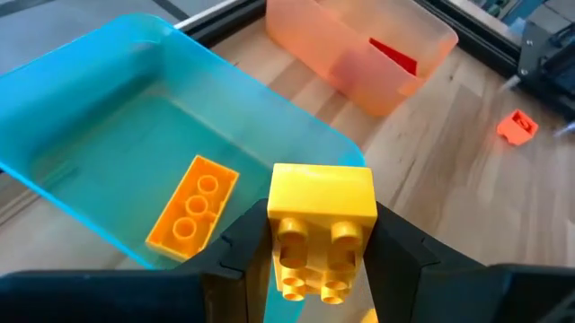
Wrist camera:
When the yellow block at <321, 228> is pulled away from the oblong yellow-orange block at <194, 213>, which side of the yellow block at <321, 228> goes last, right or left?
Left.
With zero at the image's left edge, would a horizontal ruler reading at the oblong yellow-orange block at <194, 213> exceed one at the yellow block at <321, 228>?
No.
